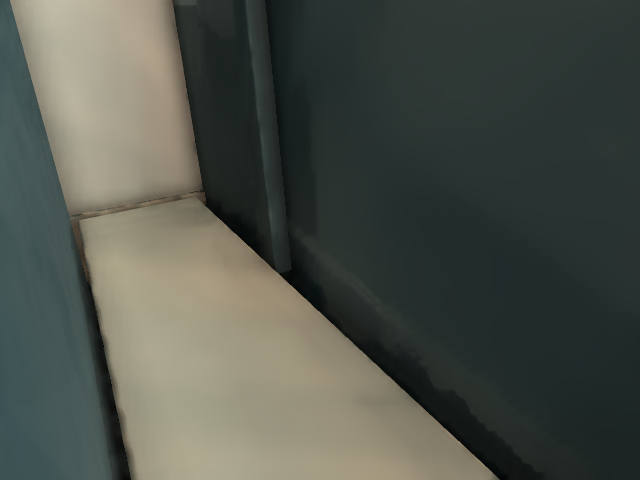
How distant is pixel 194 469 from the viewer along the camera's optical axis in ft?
1.002

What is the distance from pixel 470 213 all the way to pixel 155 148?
66.6 cm

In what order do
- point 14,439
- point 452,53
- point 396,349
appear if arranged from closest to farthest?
point 14,439
point 452,53
point 396,349

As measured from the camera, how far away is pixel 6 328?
11.8 centimetres

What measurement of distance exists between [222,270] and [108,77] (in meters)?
0.406

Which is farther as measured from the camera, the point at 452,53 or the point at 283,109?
the point at 283,109

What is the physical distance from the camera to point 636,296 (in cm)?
20.9

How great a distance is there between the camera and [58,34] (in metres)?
0.717

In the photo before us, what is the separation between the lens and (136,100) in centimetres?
79.2

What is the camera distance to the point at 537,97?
229mm

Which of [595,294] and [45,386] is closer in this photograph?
[45,386]

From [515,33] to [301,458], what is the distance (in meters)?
0.265

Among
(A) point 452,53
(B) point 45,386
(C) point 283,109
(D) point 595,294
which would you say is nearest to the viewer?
(B) point 45,386

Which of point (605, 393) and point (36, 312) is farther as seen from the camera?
point (605, 393)

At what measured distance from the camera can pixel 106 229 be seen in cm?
72.6

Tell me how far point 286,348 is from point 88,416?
0.184 metres

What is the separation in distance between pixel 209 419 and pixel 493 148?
25.5cm

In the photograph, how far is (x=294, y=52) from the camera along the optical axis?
439 mm

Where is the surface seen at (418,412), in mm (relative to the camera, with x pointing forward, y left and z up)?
(338, -67, -117)

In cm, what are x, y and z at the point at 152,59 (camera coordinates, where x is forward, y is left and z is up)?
(78.5, 26.5, 28.5)

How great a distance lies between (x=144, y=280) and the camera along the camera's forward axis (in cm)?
55.8

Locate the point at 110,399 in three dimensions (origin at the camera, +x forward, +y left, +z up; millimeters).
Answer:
(557, 235, -179)

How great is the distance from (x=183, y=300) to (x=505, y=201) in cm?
35.3
